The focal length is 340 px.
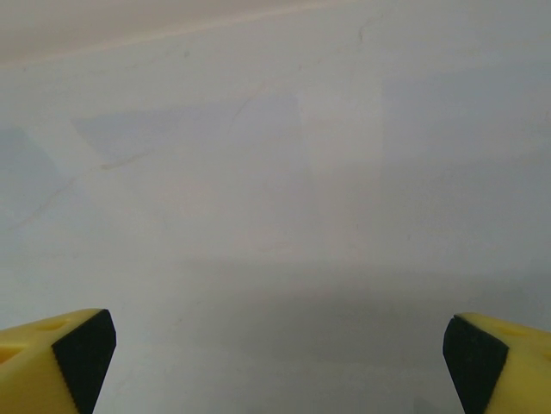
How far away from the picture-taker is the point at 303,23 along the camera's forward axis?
350 millimetres

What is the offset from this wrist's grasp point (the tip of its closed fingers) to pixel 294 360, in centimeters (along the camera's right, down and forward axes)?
(0.7, 3.3, 5.3)

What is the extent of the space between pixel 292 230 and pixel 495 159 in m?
0.120

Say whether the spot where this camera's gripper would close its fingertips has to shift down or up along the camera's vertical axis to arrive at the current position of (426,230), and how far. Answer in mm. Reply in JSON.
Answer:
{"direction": "up", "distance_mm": 22}

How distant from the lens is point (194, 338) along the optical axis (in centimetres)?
16.4

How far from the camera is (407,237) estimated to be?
0.170m

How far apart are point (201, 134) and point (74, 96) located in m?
0.206

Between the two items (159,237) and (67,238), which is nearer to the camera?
(159,237)

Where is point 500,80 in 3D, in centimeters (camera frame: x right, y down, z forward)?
(15.3, -8.5, 22.6)

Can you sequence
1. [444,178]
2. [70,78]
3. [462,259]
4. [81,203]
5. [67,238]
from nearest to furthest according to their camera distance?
[462,259] → [444,178] → [67,238] → [81,203] → [70,78]

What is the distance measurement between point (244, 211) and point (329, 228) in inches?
2.13

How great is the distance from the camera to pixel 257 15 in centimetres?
39.4

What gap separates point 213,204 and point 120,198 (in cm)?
7.6

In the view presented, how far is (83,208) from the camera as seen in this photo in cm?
24.7

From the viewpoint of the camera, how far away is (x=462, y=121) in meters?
0.211

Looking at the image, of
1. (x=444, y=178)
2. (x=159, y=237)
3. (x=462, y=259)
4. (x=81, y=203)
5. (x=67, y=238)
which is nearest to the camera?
(x=462, y=259)

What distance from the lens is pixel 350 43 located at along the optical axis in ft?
0.992

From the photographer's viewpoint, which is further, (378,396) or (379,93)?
(379,93)

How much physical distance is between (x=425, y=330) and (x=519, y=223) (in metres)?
0.072

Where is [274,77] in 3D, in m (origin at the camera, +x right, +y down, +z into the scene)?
(0.000, -0.114, 0.297)

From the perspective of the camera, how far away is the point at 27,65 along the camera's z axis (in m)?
0.481

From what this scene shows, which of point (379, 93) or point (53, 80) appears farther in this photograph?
point (53, 80)

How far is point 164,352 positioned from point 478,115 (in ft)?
0.747

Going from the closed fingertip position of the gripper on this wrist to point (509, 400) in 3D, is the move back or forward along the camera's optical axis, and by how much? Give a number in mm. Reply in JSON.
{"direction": "back", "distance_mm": 25}

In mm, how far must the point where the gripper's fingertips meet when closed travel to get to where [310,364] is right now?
62

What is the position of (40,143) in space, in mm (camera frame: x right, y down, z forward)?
(-227, -61, 325)

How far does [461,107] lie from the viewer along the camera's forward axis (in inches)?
8.62
